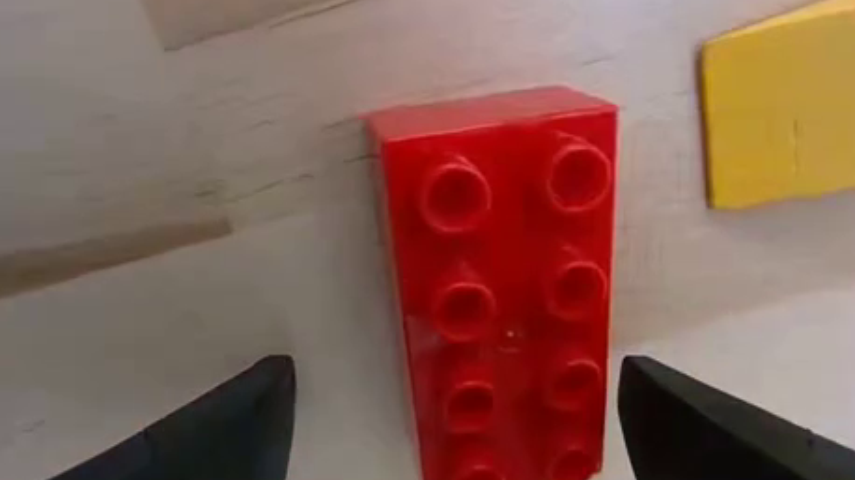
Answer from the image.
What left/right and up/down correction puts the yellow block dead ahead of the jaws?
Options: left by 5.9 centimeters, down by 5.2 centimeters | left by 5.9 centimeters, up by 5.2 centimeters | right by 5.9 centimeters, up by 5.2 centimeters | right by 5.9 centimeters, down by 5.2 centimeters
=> right by 5.9 centimeters, up by 5.2 centimeters
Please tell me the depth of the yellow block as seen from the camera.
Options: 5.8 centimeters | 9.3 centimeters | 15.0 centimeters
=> 9.3 centimeters
